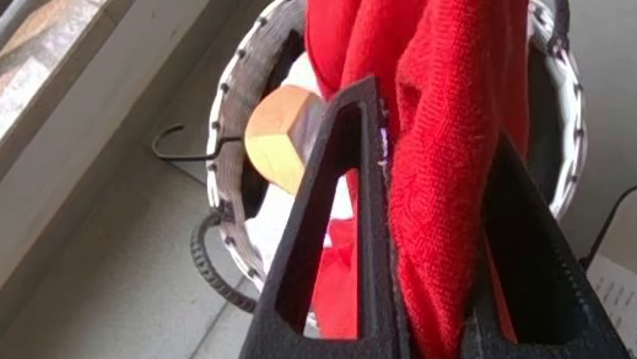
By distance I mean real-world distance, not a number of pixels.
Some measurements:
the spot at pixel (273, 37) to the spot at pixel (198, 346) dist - 0.461 m
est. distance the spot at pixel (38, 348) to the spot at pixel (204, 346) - 0.240 m
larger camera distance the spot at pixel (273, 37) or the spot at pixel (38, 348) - the spot at pixel (38, 348)
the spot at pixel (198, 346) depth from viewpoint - 1.092 m
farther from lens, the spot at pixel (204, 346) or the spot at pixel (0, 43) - the spot at pixel (204, 346)
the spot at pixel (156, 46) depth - 1.075 m
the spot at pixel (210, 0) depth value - 1.130 m
